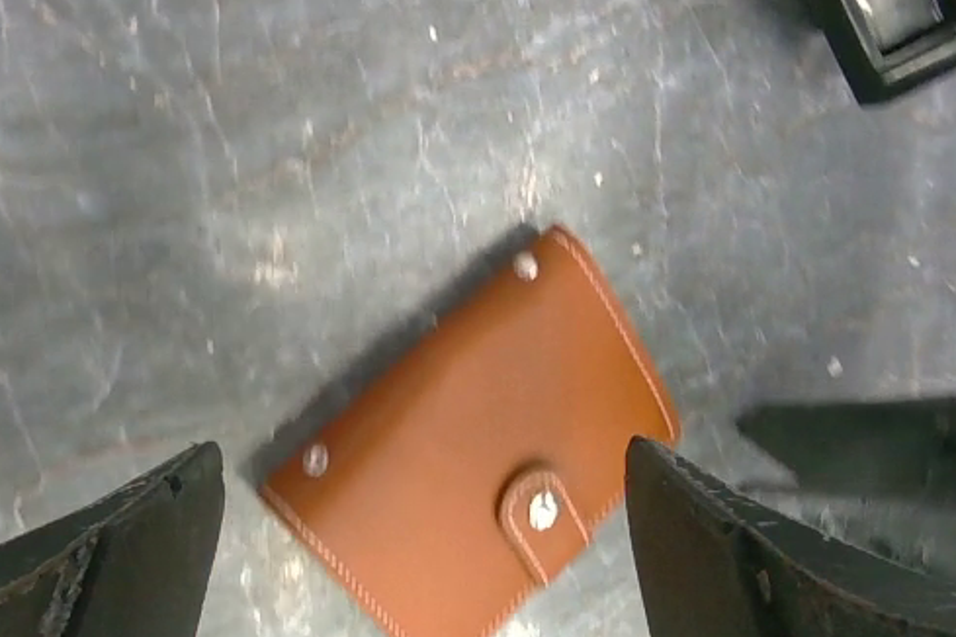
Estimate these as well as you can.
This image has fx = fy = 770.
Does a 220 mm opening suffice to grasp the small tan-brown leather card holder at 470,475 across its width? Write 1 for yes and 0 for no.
1

